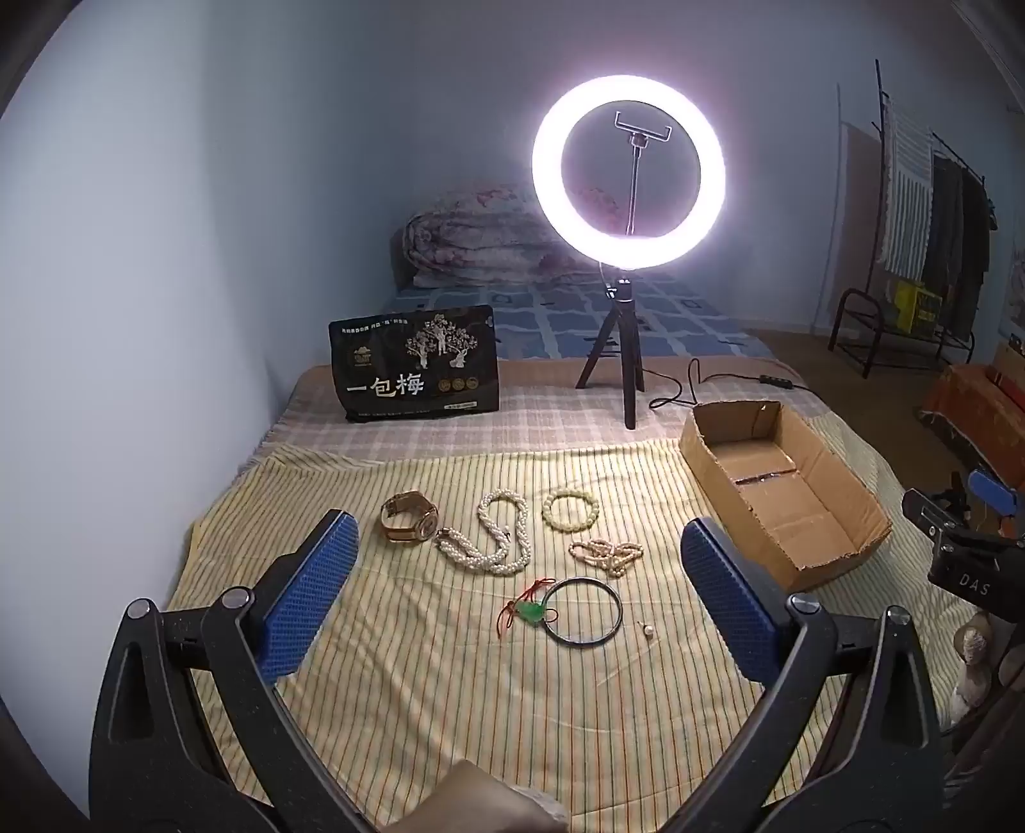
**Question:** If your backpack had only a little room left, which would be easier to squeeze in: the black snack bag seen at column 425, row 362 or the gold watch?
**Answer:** the gold watch

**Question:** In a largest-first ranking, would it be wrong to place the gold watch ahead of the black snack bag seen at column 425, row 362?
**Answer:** yes

